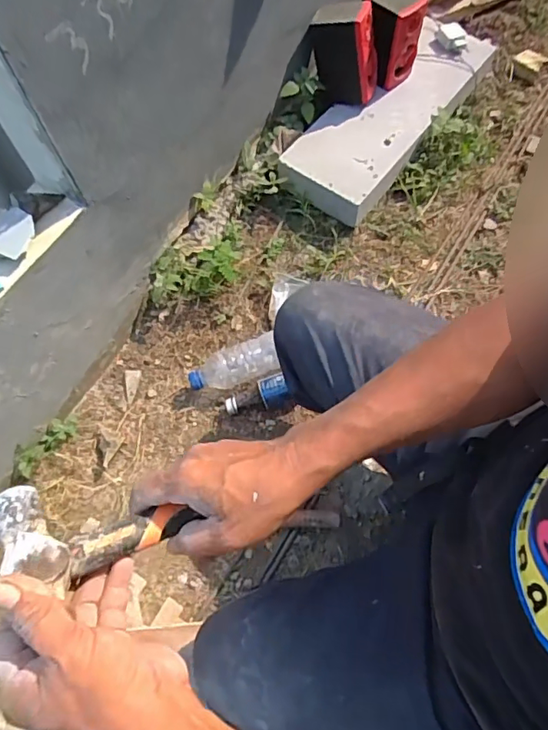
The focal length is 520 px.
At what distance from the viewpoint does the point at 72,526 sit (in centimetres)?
84.6

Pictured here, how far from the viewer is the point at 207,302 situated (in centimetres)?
99.2

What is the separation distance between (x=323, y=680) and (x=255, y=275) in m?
0.682

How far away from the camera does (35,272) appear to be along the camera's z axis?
68.3cm

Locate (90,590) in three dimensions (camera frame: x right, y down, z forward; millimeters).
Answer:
(-132, 162, 391)

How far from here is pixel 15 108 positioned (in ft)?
1.923

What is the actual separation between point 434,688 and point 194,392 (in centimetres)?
58.7

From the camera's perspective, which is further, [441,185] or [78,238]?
[441,185]

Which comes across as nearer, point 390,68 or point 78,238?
point 78,238

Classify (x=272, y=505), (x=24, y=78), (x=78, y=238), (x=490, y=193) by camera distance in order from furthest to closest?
(x=490, y=193) > (x=78, y=238) > (x=24, y=78) > (x=272, y=505)

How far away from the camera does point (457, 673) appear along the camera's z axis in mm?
450

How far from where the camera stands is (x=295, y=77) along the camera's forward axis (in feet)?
3.271

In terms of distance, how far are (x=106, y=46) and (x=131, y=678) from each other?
64.6cm

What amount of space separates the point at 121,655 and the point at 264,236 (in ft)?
2.838

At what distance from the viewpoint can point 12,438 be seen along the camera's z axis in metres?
0.822

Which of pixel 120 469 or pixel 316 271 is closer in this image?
pixel 120 469

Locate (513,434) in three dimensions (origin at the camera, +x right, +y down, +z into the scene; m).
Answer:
(0.211, 0.060, 0.447)

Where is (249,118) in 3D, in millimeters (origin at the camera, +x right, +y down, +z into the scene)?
(-47, -482, 982)

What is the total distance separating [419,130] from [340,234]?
0.970 feet

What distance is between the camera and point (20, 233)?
65.2 centimetres

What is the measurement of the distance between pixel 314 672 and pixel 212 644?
0.166 meters

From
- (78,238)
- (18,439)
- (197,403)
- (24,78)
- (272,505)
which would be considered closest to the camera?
(272,505)

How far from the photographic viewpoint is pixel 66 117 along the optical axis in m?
0.608
